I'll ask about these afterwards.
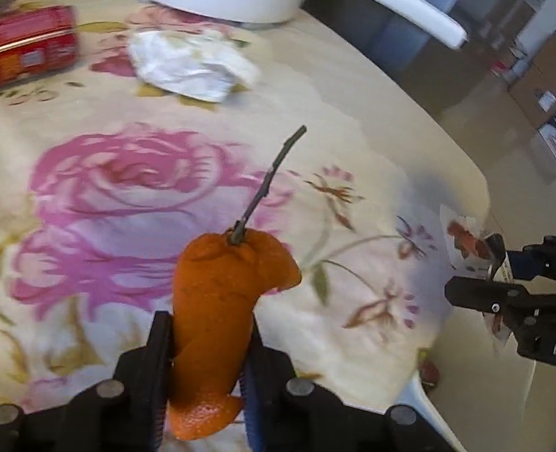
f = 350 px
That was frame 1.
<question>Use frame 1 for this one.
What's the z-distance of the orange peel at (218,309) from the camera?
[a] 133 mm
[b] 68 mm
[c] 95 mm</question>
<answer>[c]</answer>
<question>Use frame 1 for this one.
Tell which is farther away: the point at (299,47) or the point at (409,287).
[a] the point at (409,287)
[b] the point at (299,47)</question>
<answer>[b]</answer>
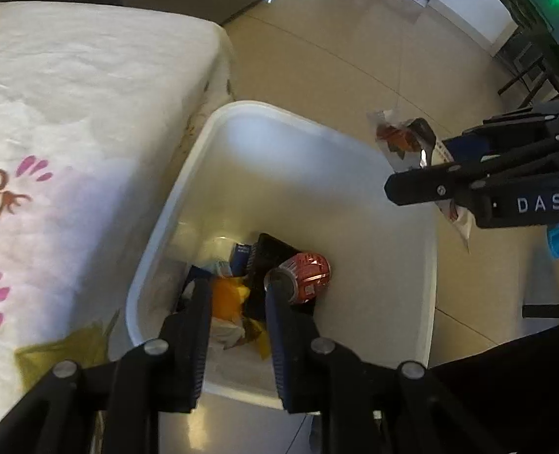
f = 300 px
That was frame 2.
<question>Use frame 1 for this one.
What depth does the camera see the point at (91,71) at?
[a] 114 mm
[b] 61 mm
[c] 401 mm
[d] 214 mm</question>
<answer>[d]</answer>
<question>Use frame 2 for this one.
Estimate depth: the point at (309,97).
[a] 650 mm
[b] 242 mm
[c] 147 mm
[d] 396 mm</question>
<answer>[a]</answer>
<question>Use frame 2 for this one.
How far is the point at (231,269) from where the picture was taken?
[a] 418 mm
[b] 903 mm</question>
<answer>[a]</answer>
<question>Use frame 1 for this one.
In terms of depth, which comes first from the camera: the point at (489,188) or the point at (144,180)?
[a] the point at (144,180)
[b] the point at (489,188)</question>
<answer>[a]</answer>
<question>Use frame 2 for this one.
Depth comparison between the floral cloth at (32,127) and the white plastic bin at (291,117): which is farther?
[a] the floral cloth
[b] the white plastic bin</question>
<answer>[b]</answer>
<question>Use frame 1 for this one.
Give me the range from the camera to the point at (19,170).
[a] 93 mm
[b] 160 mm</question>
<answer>[b]</answer>
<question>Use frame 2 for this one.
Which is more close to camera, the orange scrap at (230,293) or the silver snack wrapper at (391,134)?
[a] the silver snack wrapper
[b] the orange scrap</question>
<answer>[a]</answer>
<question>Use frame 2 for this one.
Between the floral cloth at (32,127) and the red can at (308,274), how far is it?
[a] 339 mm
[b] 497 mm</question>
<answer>[a]</answer>
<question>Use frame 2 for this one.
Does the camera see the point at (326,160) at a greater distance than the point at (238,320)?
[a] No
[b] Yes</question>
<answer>[a]</answer>
